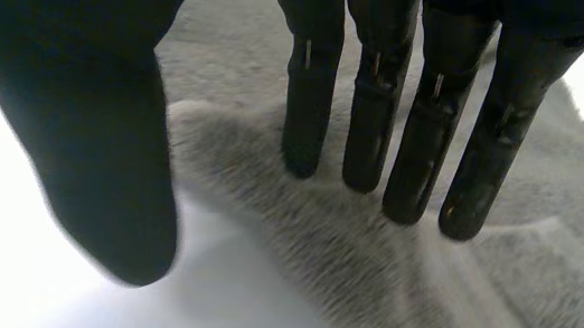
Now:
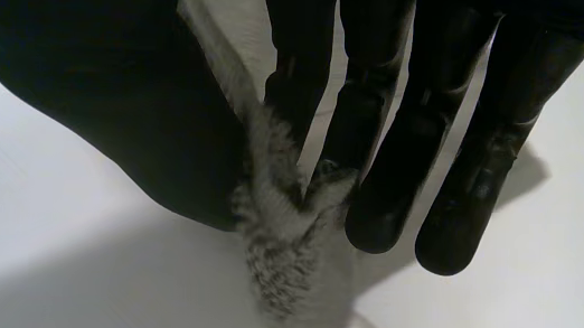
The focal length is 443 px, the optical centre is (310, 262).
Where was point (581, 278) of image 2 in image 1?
out of view
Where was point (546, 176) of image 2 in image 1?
out of view
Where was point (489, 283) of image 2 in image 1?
out of view
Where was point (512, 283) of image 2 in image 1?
out of view
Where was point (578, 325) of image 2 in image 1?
out of view
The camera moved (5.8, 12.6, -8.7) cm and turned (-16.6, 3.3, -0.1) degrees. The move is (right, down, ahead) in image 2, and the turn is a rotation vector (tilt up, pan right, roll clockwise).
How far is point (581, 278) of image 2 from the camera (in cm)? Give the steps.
Same point in image 1: out of view, so can't triangulate
Depth by eye: about 38.2 cm
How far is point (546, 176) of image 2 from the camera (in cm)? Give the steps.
Same point in image 1: out of view, so can't triangulate
Depth by eye: about 39.7 cm
